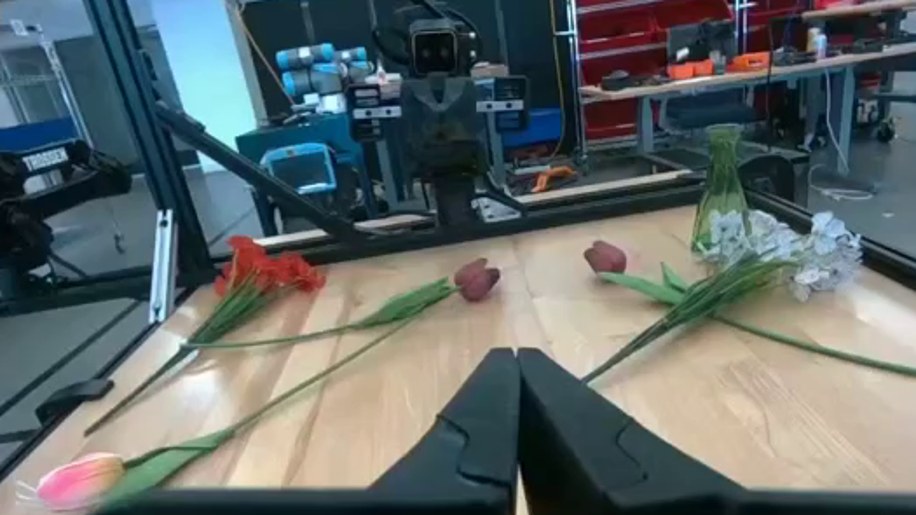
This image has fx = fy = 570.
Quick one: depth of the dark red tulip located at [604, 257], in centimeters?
It's 55.9 cm away.
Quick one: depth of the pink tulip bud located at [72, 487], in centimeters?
It's 34.5 cm away.
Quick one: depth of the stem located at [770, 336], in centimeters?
It's 43.0 cm away.
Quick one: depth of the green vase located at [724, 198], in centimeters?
It's 57.3 cm away.
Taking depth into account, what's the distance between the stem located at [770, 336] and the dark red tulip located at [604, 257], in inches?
About 6.8 in apart.
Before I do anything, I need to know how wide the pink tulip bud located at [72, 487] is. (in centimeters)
Approximately 2.9 cm.
